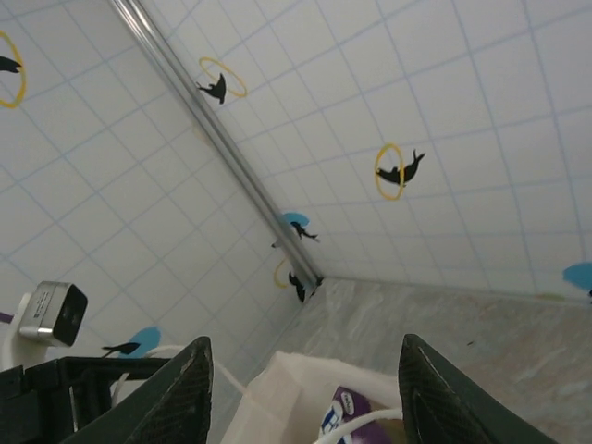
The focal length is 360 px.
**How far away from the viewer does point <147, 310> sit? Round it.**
approx. 65 cm

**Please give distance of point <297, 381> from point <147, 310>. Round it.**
approx. 41 cm

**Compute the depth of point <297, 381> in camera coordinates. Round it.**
approx. 34 cm

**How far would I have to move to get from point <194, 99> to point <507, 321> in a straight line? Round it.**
approx. 66 cm

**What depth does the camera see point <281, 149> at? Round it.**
approx. 68 cm

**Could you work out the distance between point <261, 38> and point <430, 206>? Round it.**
approx. 36 cm

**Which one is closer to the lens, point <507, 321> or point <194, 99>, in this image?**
point <507, 321>

